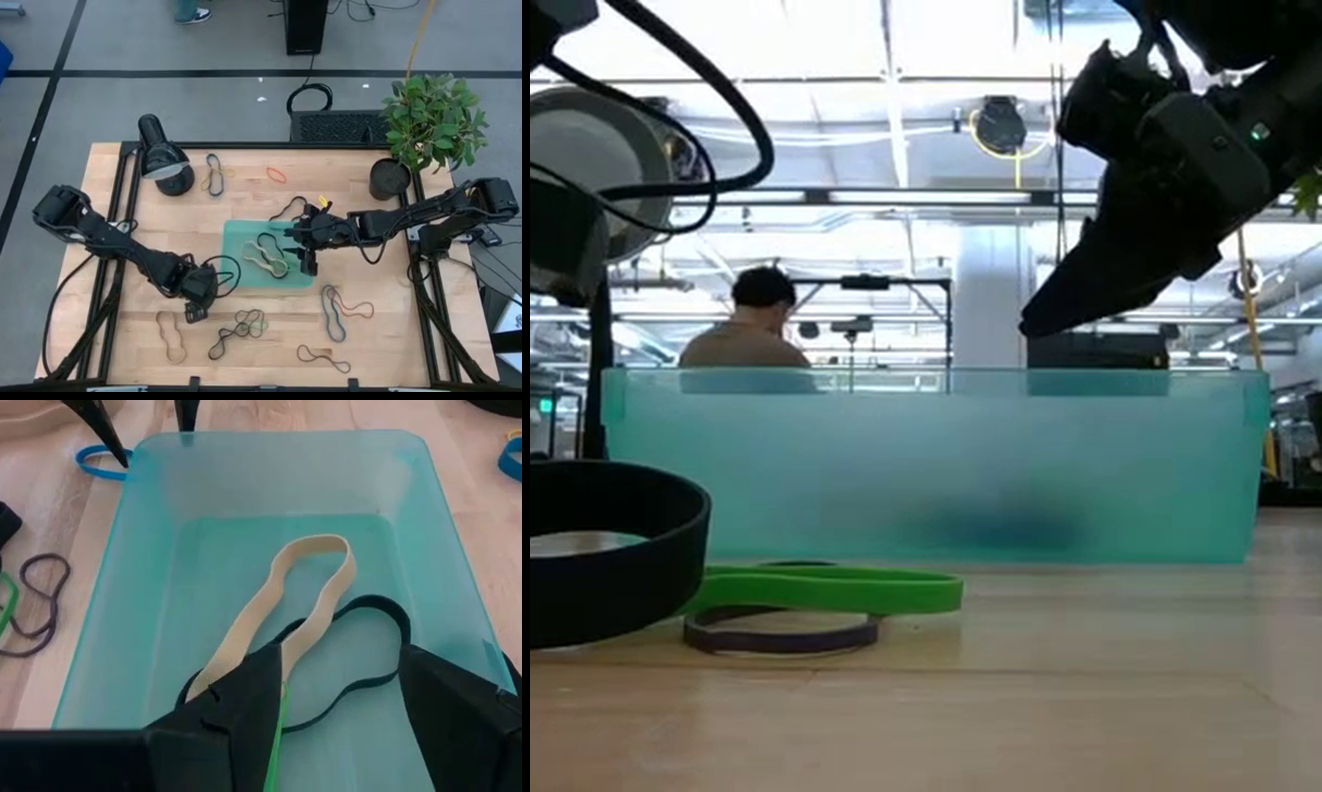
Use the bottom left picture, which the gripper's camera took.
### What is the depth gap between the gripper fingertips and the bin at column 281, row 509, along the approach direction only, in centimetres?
18.6

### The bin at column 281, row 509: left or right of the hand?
left

